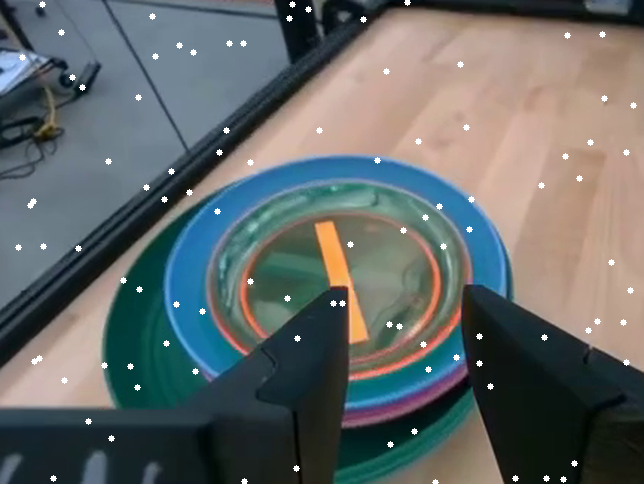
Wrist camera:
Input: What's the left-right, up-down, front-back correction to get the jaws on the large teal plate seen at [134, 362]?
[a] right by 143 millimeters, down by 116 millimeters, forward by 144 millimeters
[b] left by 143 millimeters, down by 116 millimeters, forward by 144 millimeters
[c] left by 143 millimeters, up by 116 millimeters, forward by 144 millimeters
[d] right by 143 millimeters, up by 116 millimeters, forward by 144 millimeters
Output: [b]
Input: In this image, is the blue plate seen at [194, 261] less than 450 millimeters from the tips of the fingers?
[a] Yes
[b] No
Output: [a]
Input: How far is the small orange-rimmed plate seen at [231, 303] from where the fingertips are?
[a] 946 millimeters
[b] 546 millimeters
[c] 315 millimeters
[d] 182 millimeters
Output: [d]
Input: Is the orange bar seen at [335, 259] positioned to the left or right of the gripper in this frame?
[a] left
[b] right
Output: [a]
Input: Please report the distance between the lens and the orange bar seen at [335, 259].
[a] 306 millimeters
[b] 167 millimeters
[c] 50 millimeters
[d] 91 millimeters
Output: [a]
